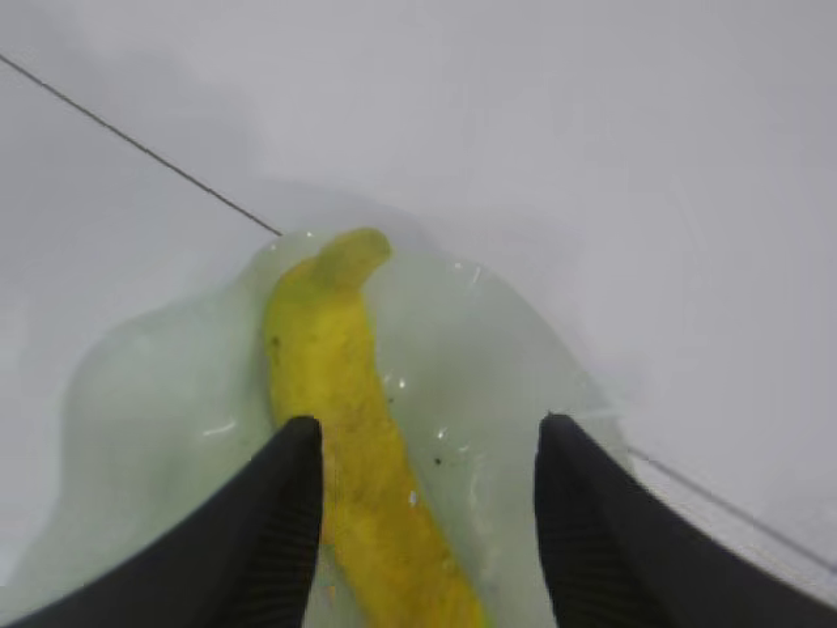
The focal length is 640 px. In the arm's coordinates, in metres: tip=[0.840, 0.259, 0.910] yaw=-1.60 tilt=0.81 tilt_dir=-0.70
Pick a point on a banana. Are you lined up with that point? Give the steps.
Banana: pixel (406, 576)
Where the gripper would land if lowered straight down: (217, 454)
Gap right in the picture ≈ 0.063 m
Gap up in the picture ≈ -0.041 m
Picture right, in the arm's axes = (cos(yaw), sin(yaw)) = (cos(-1.60), sin(-1.60)) = (-0.029, -1.000)
Picture up, in the arm's axes = (-sin(yaw), cos(yaw)) = (1.000, -0.029)
Move = gap right × picture right + gap up × picture up = 0.063 × (-0.029, -1.000) + (-0.041) × (1.000, -0.029) = (-0.043, -0.062) m
Goal = tip + move = (0.840, 0.259) + (-0.043, -0.062) = (0.797, 0.197) m
Distance to move = √((-0.043)² + (-0.062)²) = 0.075 m
Lined up (within 0.02 m)? 0.075 ≥ 0.02, so no
